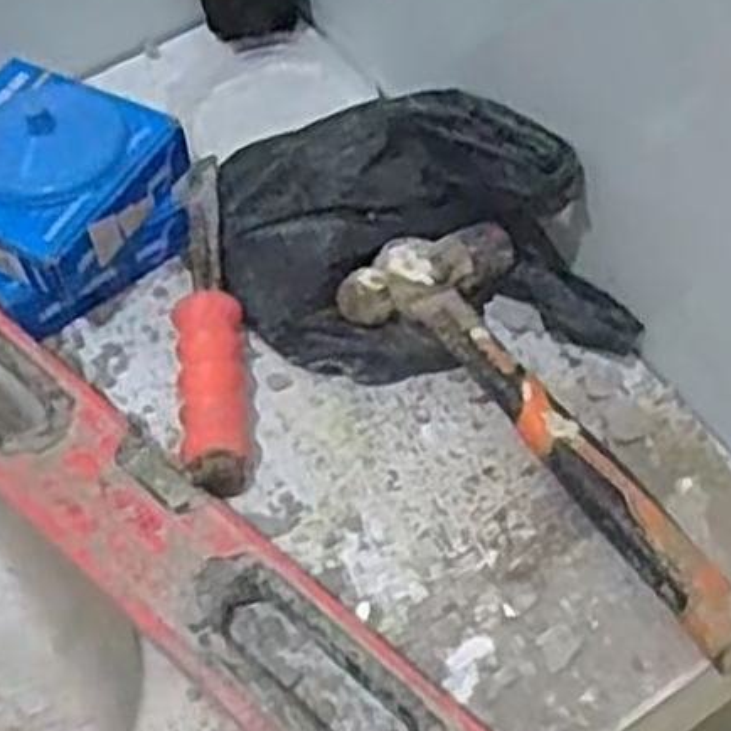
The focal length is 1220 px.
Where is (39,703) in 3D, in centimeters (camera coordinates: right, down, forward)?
(-17.4, 18.1, 66.3)

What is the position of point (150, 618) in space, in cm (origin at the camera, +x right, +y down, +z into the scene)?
(-9.1, 10.8, 52.5)

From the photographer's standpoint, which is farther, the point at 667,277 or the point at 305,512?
the point at 667,277

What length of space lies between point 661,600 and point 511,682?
2.92 inches

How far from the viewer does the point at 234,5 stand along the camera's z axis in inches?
29.64

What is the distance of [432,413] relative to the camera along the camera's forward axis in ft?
1.971

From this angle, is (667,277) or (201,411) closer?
(201,411)

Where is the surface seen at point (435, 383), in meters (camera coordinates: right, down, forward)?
(0.035, 0.009, 0.609)

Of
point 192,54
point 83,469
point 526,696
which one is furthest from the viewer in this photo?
point 192,54

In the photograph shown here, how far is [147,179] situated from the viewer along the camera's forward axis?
0.628 meters

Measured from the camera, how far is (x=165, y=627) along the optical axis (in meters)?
0.523

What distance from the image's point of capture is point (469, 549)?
55.5cm

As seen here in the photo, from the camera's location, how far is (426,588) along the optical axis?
0.548 meters

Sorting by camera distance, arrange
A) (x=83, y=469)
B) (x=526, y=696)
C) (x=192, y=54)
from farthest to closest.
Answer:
(x=192, y=54) → (x=83, y=469) → (x=526, y=696)

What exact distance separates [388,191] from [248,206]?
7.9 cm

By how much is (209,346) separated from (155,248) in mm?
85

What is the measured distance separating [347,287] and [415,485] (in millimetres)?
100

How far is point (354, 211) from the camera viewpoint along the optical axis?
611mm

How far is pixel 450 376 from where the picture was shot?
0.612 meters

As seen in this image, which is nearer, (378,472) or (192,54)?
(378,472)

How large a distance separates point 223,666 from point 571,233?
269mm

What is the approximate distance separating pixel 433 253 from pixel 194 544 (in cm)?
18.6

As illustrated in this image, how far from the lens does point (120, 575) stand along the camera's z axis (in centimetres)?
54.0
